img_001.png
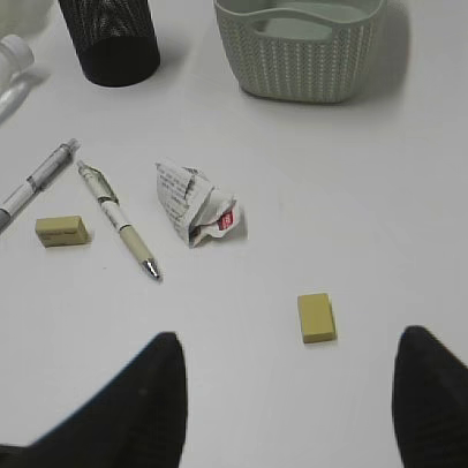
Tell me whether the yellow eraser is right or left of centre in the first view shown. right
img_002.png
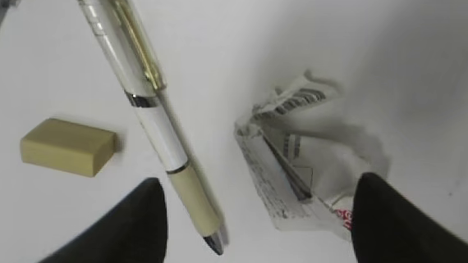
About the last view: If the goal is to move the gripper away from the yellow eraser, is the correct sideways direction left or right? right
